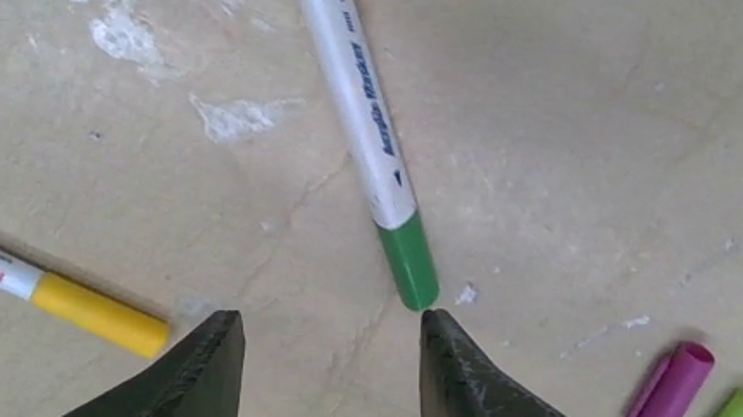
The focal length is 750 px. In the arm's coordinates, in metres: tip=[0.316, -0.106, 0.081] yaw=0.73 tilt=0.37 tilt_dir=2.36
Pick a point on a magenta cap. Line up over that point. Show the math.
Magenta cap: pixel (681, 371)
Going straight down, the gripper lands at: (353, 174)
Offset right in the picture: about 0.103 m
Offset up in the picture: about -0.062 m
Picture right, in the arm's axes = (cos(yaw), sin(yaw)) = (cos(0.73), sin(0.73)) = (0.745, 0.667)
Picture up, in the arm's axes = (-sin(yaw), cos(yaw)) = (-0.667, 0.745)
Move = offset right * picture right + offset up * picture up = 0.103 * (0.745, 0.667) + (-0.062) * (-0.667, 0.745) = (0.118, 0.023) m
Goal = tip + move = (0.316, -0.106) + (0.118, 0.023) = (0.434, -0.083) m
Distance to move = sqrt(0.118^2 + 0.023^2) = 0.120 m
Lined up to begin with (within 0.02 m)? 0.120 >= 0.02, so no
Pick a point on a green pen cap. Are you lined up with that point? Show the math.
Green pen cap: pixel (407, 247)
Going straight down, the gripper lands at: (353, 174)
Offset right in the picture: about 0.017 m
Offset up in the picture: about -0.017 m
Picture right, in the arm's axes = (cos(yaw), sin(yaw)) = (cos(0.73), sin(0.73)) = (0.745, 0.667)
Picture up, in the arm's axes = (-sin(yaw), cos(yaw)) = (-0.667, 0.745)
Move = offset right * picture right + offset up * picture up = 0.017 * (0.745, 0.667) + (-0.017) * (-0.667, 0.745) = (0.024, -0.001) m
Goal = tip + move = (0.316, -0.106) + (0.024, -0.001) = (0.340, -0.107) m
Distance to move = sqrt(0.024^2 + (-0.001)^2) = 0.024 m
Lined up (within 0.02 m)? 0.024 >= 0.02, so no
